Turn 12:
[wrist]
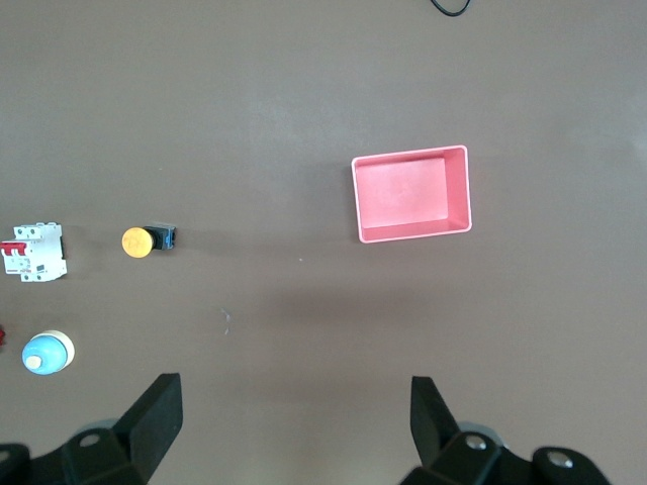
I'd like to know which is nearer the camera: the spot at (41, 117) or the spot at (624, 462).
The spot at (41, 117).
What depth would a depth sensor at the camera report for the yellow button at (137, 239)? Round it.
19 inches.
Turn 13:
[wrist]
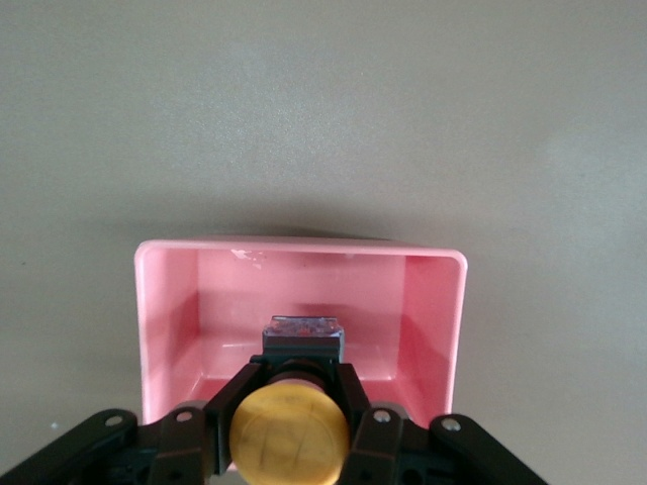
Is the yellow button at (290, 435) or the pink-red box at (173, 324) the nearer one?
The yellow button.
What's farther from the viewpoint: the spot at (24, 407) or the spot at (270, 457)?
The spot at (24, 407).
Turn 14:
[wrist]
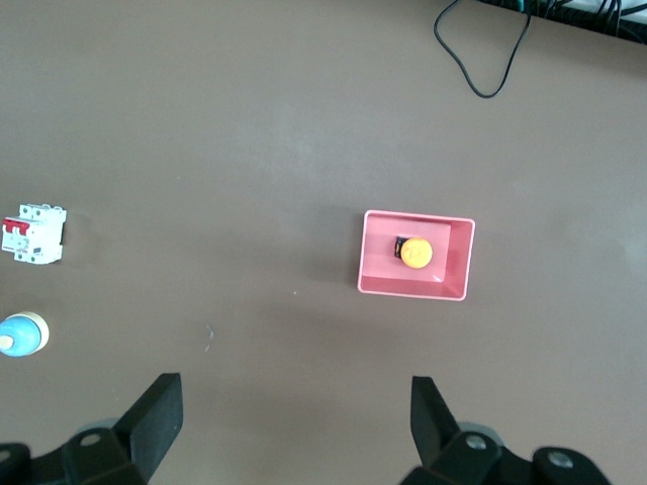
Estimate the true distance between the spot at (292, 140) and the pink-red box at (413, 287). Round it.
11 inches.
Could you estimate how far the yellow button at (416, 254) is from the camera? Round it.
20 inches.
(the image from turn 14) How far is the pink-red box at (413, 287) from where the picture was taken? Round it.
22 inches.
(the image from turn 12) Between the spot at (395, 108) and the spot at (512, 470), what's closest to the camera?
The spot at (512, 470).
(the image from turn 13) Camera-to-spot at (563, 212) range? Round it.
10 inches.
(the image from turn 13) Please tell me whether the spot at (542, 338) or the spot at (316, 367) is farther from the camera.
The spot at (542, 338).
